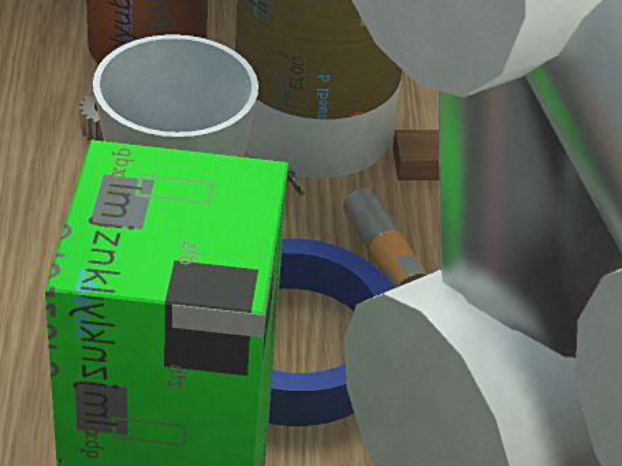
Input: how far away is the battery @ (x=382, y=238) from the camera in this shot
[A] 1.325 m
[B] 0.454 m
[C] 0.776 m
Output: [C]
Input: how far away is the box @ (x=164, y=365) from the camera in this shot
[A] 0.288 m
[B] 0.518 m
Output: [B]
Input: how far away is the spot at pixel (x=373, y=26) from the camera in this shot
[A] 0.250 m
[B] 0.409 m
Output: [B]
Input: how far away is the spot at pixel (x=123, y=392) from the camera in this shot
[A] 1.348 m
[B] 0.845 m
[C] 2.150 m
[D] 0.530 m
Output: [D]
Input: how far away is the spot at pixel (x=465, y=100) from the camera in this shot
[A] 1.903 m
[B] 0.409 m
[C] 4.105 m
[D] 0.882 m
Output: [B]
Input: how far away is the spot at pixel (x=10, y=433) from the camera in this shot
[A] 0.695 m
[B] 1.448 m
Output: [A]
Input: what's the gap in depth from the spot at pixel (x=566, y=312) to the spot at pixel (x=269, y=435)
[A] 0.420 m
[B] 0.182 m
[C] 0.276 m
Output: [C]
Input: Depth reading at the spot at pixel (x=349, y=62)?
[A] 3.511 m
[B] 0.781 m
[C] 7.443 m
[D] 1.656 m
Output: [B]
